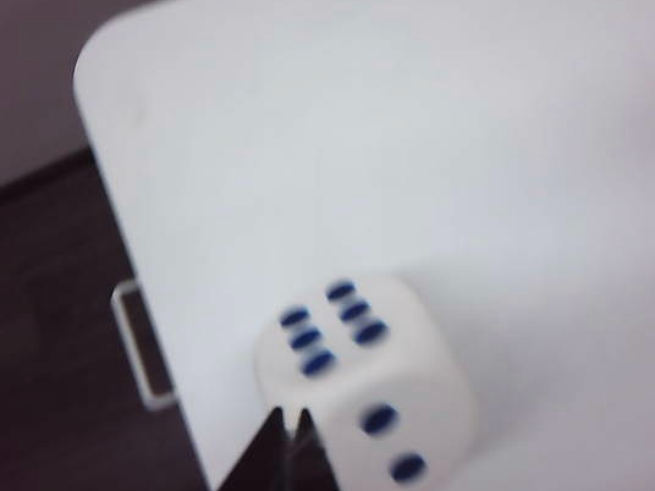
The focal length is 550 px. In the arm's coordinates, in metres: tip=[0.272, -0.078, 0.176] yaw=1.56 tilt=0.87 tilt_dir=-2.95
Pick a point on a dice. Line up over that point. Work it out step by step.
Dice: at (363, 384)
Where the gripper would land: (394, 417)
Offset right in the image ≈ -0.010 m
Offset up in the image ≈ 0.012 m
Image right, in the arm's axes = (cos(yaw), sin(yaw)) = (cos(1.56), sin(1.56)) = (0.011, 1.000)
Image up, in the arm's axes = (-sin(yaw), cos(yaw)) = (-1.000, 0.011)
Move = offset right × image right + offset up × image up = -0.010 × (0.011, 1.000) + 0.012 × (-1.000, 0.011) = (-0.012, -0.010) m
Goal = tip + move = (0.272, -0.078) + (-0.012, -0.010) = (0.260, -0.088) m
Length of the move = √((-0.012)² + (-0.010)²) = 0.016 m
Already lined up (within 0.02 m)? 0.016 < 0.02, so yes
